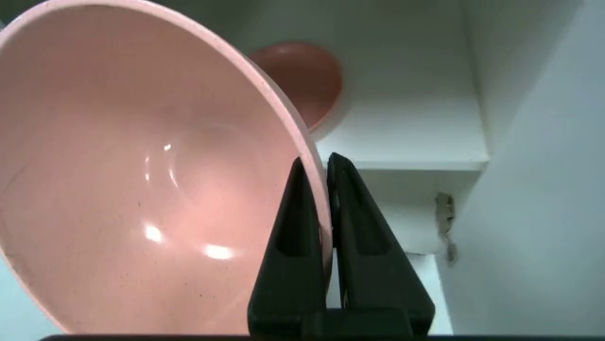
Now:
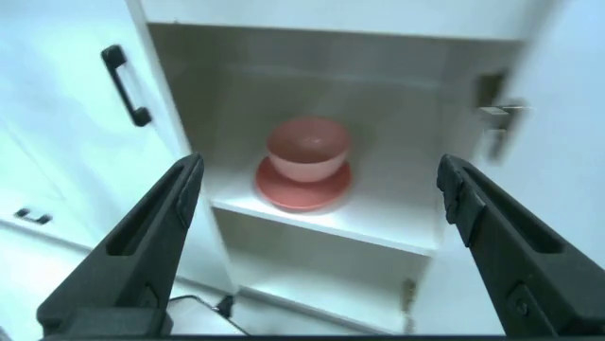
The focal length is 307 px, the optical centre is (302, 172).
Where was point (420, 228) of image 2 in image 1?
[461, 133]
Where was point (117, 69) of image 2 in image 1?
out of view
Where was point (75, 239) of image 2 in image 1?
hidden
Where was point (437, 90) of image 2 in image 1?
out of view
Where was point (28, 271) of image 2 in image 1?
hidden
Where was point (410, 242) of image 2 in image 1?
[450, 159]
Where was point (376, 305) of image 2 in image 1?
[407, 230]
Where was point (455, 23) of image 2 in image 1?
out of view
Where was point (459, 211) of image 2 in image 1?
on the gripper
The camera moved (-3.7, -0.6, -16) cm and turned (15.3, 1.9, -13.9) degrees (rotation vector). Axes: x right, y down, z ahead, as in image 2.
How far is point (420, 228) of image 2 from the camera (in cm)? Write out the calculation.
Match in image 1: (461, 133)
Lens distortion: small
Corrected for the turn = (461, 133) rotated by (-15.3, -1.9, 13.9) degrees = (446, 253)
Disparity in x = 446 - 420 = 26 px
Pixels from centre = 446 - 302 = 144 px
Depth = (focal length * move right - pixels from centre * move ahead) / disparity = (307 * (-3.7) - 144 * (-16)) / 26 = (-1135.9 - (-2304)) / 26 = 1168.1 / 26 = 44.9 cm
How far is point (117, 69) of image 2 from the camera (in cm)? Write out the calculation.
Match in image 1: out of view, so can't triangulate
Estimated depth ~ 36.2 cm
